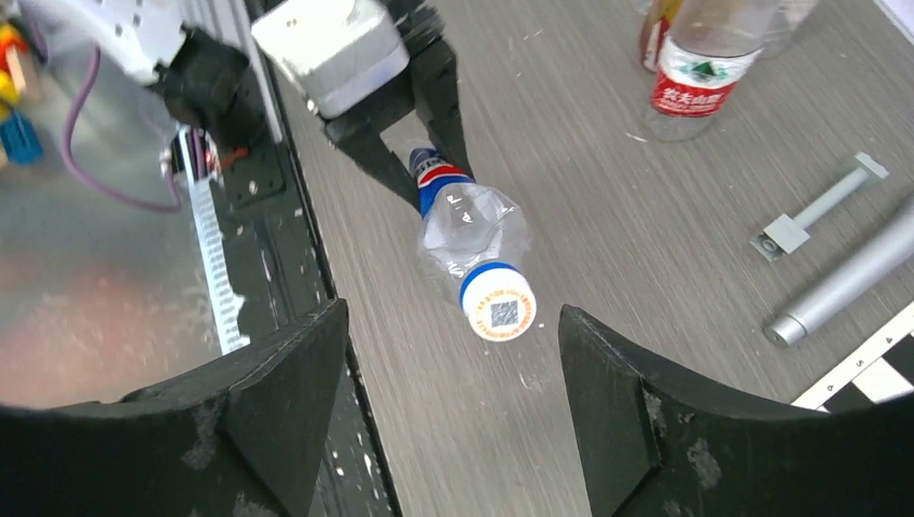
Q: With only a small cloth at hand, which would be easier to cover completely, the white cap at x=496, y=298 or the blue-labelled bottle at x=474, y=236?
A: The white cap
Q: Which would need the larger protective sleeve, the blue-labelled bottle at x=474, y=236 or the white cap at x=496, y=298?
A: The blue-labelled bottle
